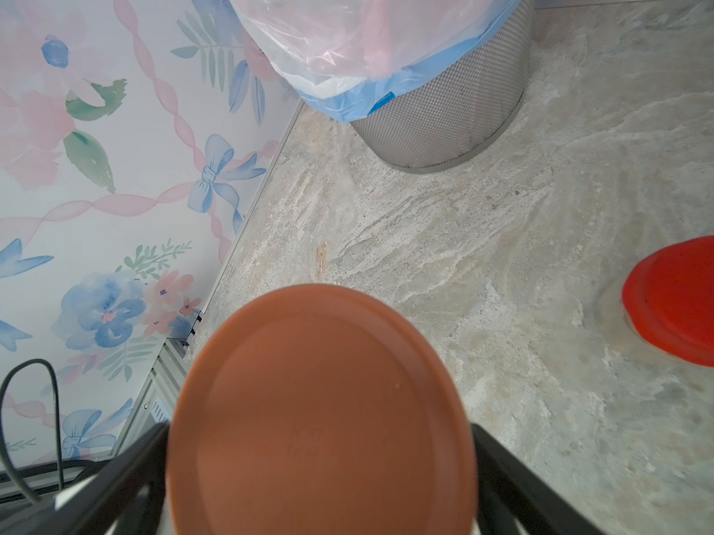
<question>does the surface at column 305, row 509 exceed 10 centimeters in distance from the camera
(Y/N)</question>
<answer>N</answer>
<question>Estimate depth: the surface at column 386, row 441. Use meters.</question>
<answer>Somewhere near 0.073 meters.</answer>
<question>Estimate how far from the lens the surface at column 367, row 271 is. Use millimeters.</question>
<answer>440 millimeters or so.</answer>
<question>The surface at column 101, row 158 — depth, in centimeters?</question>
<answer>Estimated at 40.6 centimeters.</answer>
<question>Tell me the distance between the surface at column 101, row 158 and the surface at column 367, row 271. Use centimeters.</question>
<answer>Approximately 42.9 centimeters.</answer>
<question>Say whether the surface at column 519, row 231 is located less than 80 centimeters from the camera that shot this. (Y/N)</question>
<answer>Y</answer>
